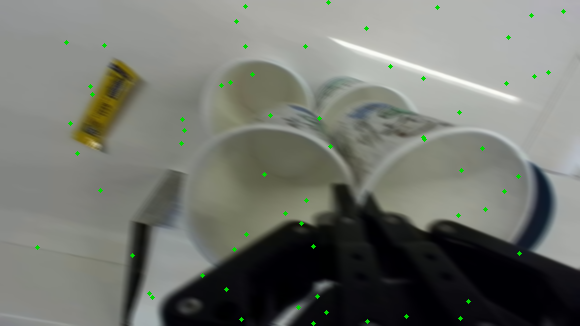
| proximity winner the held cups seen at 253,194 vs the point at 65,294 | held cups seen at 253,194 |
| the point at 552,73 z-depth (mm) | 365 |
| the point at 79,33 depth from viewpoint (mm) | 337 |
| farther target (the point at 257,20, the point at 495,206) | point at 257,20 |
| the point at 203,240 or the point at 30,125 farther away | point at 30,125 |
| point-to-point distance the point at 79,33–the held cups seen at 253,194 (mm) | 263 |
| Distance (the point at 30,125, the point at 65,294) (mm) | 203 |
